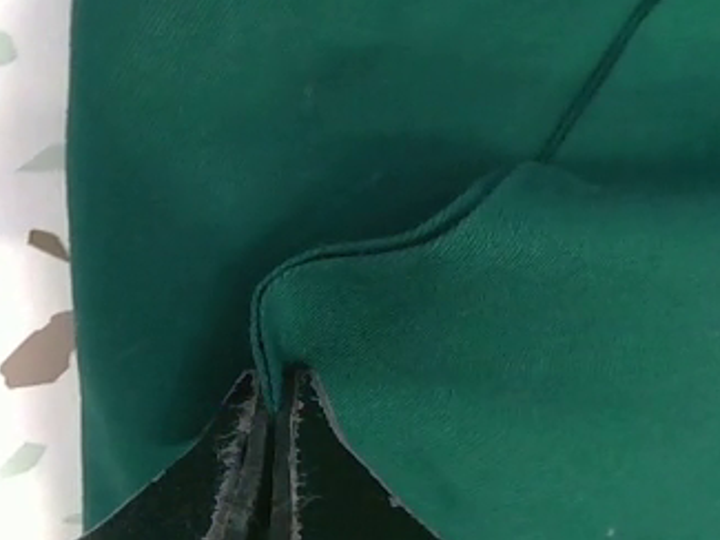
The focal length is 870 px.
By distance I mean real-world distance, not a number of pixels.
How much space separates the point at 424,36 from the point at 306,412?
8.9 centimetres

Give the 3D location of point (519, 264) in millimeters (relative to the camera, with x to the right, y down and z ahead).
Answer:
(34, -1, 187)

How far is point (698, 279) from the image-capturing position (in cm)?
20.2

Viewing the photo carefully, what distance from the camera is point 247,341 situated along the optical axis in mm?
181

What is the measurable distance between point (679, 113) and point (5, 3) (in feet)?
0.475

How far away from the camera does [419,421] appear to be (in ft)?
0.621

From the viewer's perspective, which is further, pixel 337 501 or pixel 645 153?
pixel 645 153

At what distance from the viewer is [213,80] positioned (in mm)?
161

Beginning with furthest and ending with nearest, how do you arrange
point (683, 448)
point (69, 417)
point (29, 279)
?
point (683, 448)
point (69, 417)
point (29, 279)

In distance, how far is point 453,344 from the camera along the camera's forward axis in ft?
0.616

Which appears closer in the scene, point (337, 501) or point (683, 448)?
point (337, 501)

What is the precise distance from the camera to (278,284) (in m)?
0.171

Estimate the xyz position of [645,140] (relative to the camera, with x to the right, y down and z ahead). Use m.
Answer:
(0.065, -0.030, 0.197)

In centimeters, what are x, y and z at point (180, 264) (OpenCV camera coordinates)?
(-3.6, -0.1, 17.2)

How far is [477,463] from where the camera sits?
0.199 m

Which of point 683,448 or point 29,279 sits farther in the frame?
point 683,448

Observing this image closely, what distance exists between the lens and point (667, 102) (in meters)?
0.196

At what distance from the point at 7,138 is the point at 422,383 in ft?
0.321

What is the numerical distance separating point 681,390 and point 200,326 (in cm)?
11.7

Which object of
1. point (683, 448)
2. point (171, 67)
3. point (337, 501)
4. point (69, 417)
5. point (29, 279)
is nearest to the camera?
point (337, 501)

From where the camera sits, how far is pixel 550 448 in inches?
8.08

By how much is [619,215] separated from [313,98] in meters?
0.073
